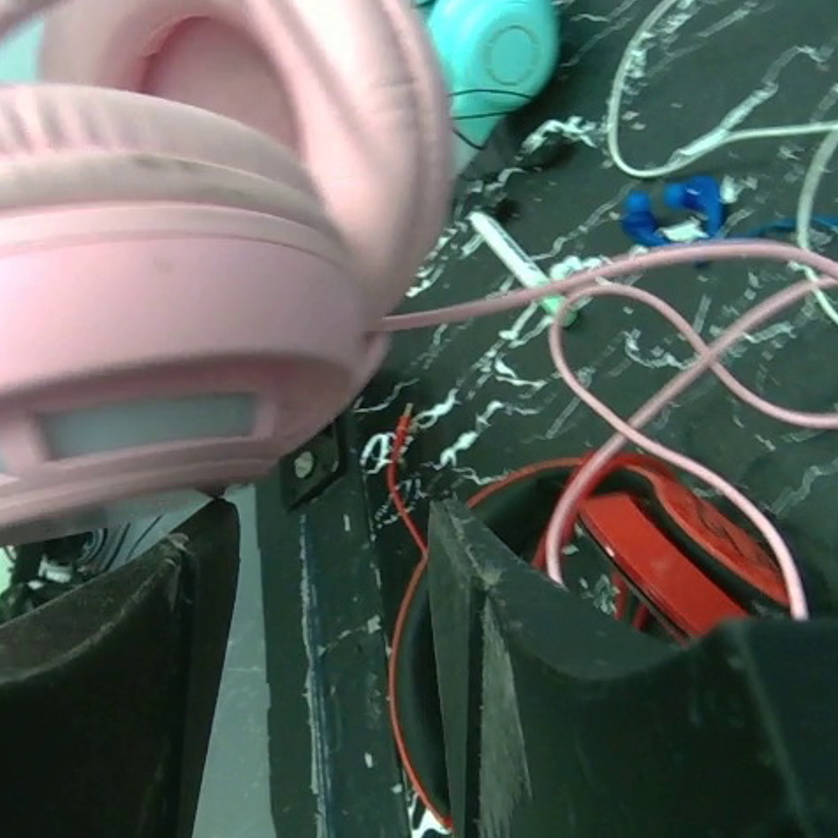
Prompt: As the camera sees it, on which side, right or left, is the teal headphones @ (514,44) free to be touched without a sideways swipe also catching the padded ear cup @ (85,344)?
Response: right

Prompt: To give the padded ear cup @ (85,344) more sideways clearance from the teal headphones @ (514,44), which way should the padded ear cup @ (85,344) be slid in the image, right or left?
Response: left

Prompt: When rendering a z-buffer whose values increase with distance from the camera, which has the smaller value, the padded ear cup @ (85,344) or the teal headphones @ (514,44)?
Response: the padded ear cup

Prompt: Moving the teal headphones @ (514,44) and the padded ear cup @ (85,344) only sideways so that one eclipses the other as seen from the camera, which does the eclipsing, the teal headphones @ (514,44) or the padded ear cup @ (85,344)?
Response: the padded ear cup

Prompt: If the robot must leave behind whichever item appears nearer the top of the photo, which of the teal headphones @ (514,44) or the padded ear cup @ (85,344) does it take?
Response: the padded ear cup

